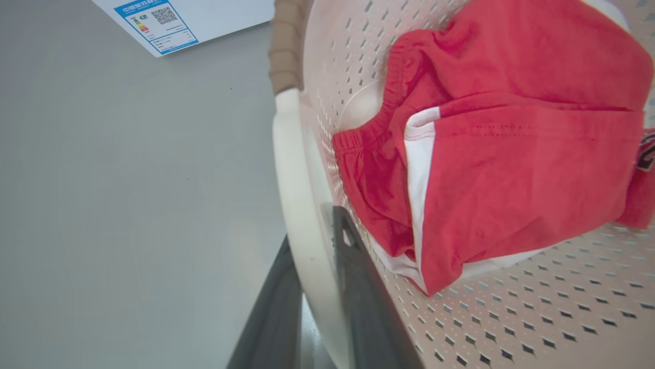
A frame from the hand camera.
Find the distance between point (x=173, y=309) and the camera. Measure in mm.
Roughly 419 mm.
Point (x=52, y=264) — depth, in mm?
It's about 425 mm away.
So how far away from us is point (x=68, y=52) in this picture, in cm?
It's about 44.9 cm away.
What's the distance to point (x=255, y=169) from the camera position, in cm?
I'd say 44.2 cm.
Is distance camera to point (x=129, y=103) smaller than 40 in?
yes
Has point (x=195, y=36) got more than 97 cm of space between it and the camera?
no
